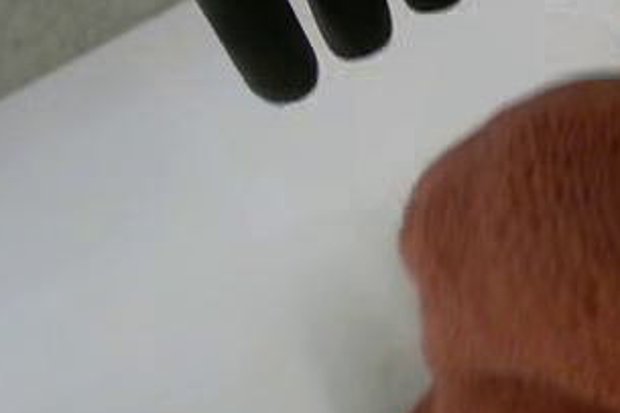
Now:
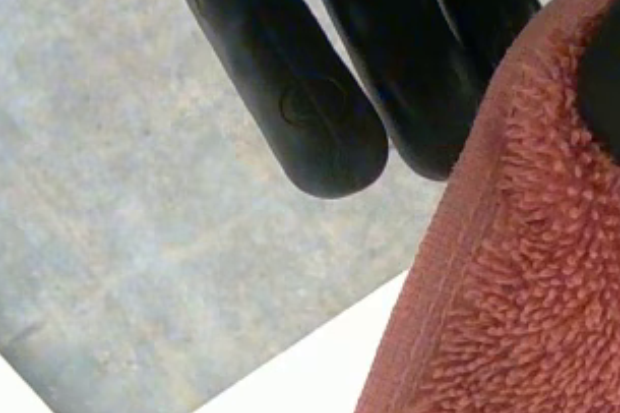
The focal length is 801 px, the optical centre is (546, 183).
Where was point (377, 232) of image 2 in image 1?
[22, 20]
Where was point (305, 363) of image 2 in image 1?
out of view
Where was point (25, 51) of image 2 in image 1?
out of view
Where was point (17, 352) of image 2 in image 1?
out of view
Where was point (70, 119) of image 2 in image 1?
out of view
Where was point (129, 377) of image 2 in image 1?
out of view
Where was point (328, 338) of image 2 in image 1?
out of view
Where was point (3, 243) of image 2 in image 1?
out of view
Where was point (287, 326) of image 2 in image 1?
out of view
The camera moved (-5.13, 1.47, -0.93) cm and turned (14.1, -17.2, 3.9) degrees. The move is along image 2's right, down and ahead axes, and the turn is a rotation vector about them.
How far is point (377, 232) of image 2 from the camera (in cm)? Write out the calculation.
In image 1: (22, 20)
Lens distortion: too large to triangulate
Depth ≈ 70.7 cm
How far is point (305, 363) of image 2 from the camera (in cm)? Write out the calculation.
In image 1: out of view, so can't triangulate
Depth ≈ 64.5 cm
